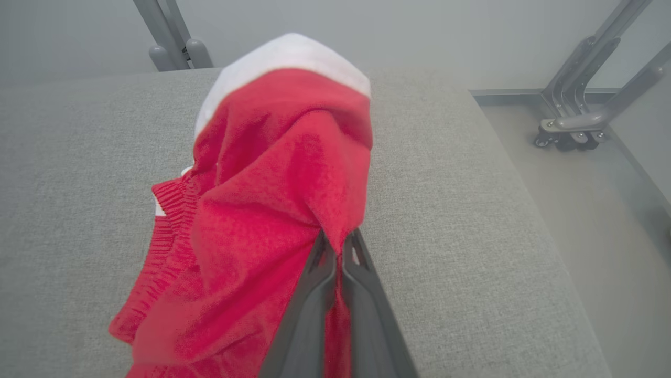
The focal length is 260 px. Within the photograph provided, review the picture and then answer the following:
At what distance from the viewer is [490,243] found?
19.4 centimetres

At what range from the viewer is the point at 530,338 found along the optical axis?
0.164m

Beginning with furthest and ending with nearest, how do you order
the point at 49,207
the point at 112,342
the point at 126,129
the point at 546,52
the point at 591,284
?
the point at 546,52, the point at 591,284, the point at 126,129, the point at 49,207, the point at 112,342

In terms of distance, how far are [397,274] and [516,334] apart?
3.32 inches

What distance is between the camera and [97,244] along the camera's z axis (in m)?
0.174

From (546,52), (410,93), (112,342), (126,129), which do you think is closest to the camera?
(112,342)

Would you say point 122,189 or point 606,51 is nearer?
point 122,189

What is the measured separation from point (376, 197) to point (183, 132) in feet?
0.593

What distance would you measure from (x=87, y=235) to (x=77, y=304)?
0.048 metres

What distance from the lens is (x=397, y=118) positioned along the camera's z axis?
255 millimetres

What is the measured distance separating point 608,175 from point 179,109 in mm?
1026

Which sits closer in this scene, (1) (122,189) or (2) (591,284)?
(1) (122,189)

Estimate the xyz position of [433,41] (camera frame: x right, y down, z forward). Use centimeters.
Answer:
(22.3, -38.2, 57.9)

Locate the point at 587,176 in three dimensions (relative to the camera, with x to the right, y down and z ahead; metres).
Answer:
(0.704, -0.093, 0.694)

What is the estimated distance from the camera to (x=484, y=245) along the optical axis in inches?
7.60

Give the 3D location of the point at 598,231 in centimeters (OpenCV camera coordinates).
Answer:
(65.4, 5.5, 61.5)

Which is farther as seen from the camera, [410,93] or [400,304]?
[410,93]

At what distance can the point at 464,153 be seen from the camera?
0.782 ft

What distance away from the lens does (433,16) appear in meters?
0.530

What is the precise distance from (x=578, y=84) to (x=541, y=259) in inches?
35.12

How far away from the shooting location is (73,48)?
490 mm

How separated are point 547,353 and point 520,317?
0.025m

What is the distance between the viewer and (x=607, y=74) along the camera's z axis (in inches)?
28.15
